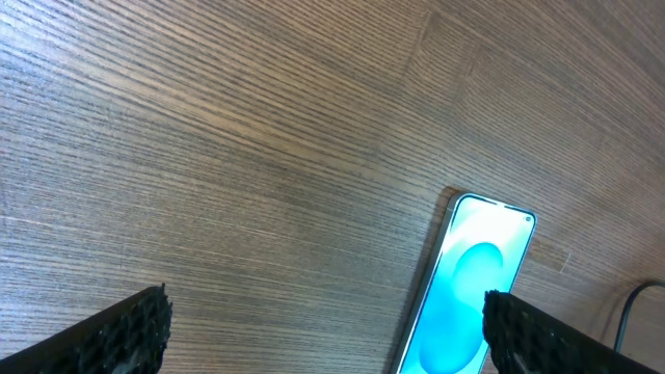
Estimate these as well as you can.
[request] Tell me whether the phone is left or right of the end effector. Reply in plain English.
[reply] Relative to my fingers, the phone is on my right.
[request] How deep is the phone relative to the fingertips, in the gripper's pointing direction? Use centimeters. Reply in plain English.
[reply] The axial distance from the jaws to the phone is 10.5 cm.
